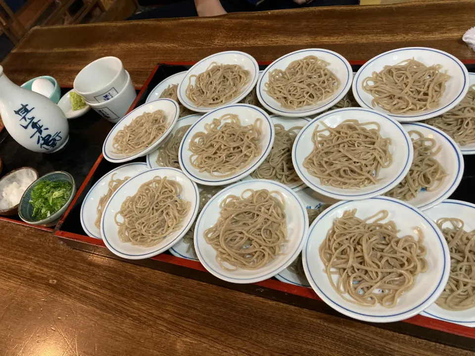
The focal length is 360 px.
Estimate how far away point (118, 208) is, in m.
0.440
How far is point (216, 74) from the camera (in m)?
0.533
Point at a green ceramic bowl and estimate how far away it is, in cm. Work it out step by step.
Location: (29, 207)
Endpoints: (24, 221), (70, 174)
Span in the image = √((70 − 24)² + (221 − 174)²) = 66 px
True span ≈ 8.9 cm
Distance = focal length × true span / span in the image = 360 × 8.9 / 66 = 48.5 cm
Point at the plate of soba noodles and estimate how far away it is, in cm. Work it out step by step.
Location: (376, 259)
Endpoints: (304, 246), (449, 271)
Span in the image = √((449 − 304)² + (271 − 246)²) = 147 px
True span ≈ 13.5 cm
Distance = focal length × true span / span in the image = 360 × 13.5 / 147 = 33.1 cm
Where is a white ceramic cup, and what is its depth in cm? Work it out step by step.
Location: (101, 80)
Endpoints: (76, 92), (123, 67)
Span in the image = √((123 − 76)² + (92 − 67)²) = 53 px
True span ≈ 8.2 cm
Distance = focal length × true span / span in the image = 360 × 8.2 / 53 = 55.7 cm
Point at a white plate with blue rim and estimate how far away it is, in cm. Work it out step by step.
Location: (405, 228)
Endpoints: (303, 250), (450, 268)
Span in the image = √((450 − 303)² + (268 − 250)²) = 148 px
True span ≈ 13.0 cm
Distance = focal length × true span / span in the image = 360 × 13.0 / 148 = 31.6 cm
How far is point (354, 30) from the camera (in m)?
0.583
